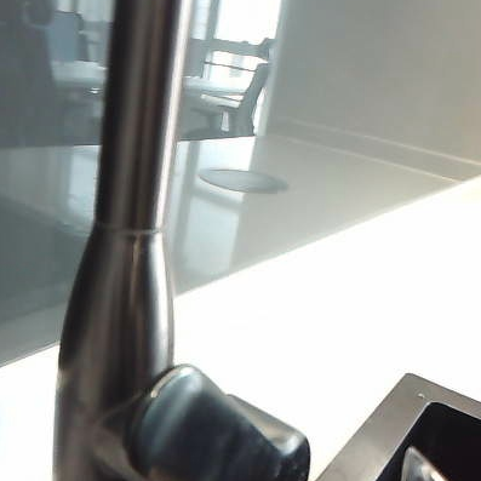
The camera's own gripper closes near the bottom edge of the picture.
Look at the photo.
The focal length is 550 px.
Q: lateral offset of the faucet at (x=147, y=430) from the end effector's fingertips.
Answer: left: 0.7 cm
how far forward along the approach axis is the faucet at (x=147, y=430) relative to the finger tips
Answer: 0.6 cm
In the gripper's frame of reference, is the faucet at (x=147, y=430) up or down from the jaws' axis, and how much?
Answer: up: 0.3 cm
